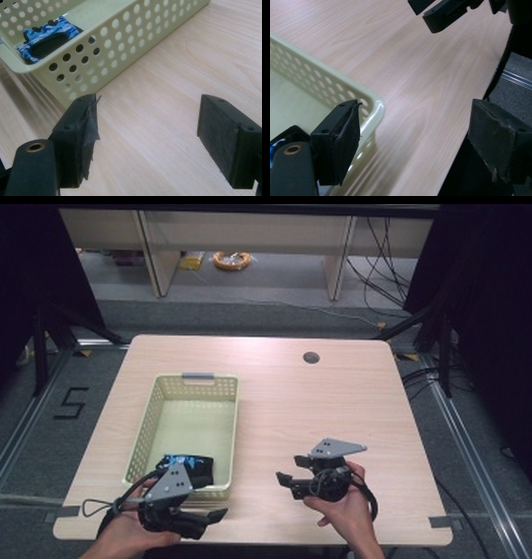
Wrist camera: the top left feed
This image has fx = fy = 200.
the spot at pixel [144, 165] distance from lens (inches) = 7
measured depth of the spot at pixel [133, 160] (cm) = 19
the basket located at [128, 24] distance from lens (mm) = 216
